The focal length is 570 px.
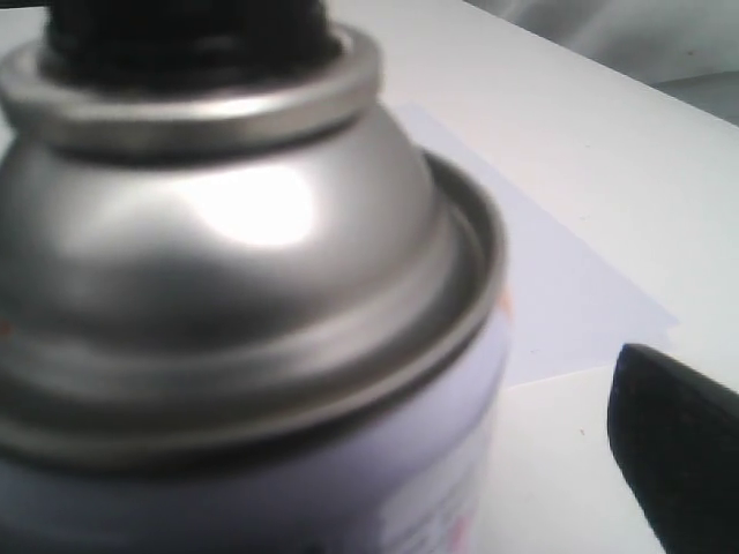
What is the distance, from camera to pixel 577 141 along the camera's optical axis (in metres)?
0.412

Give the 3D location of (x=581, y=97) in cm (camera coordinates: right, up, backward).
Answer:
(18.1, 13.3, -48.7)

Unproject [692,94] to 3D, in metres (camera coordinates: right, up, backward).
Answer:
(0.315, 0.155, -0.559)

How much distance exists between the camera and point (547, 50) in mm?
611

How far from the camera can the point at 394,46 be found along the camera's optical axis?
63.2 cm

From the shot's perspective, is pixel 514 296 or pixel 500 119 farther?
pixel 500 119

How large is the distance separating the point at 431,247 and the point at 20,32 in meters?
0.641

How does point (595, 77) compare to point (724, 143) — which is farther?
point (595, 77)

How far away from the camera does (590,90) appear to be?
0.501 m

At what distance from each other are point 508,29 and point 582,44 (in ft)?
0.312

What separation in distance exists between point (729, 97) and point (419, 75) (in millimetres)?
281

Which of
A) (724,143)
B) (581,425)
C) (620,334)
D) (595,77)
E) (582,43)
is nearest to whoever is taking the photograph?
(581,425)

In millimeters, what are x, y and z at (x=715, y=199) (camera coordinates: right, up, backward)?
(206, 32, -341)

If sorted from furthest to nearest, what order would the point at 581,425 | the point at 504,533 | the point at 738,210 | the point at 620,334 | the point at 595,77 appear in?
the point at 595,77
the point at 738,210
the point at 620,334
the point at 581,425
the point at 504,533

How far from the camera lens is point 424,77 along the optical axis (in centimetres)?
53.6

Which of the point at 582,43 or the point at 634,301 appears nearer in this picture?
the point at 634,301

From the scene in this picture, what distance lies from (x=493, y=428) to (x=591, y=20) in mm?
627

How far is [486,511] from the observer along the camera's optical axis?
0.179m

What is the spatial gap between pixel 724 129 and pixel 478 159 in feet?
0.641

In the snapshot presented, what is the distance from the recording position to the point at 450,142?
412 millimetres

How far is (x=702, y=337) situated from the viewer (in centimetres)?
24.3

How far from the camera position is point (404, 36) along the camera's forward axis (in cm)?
67.0
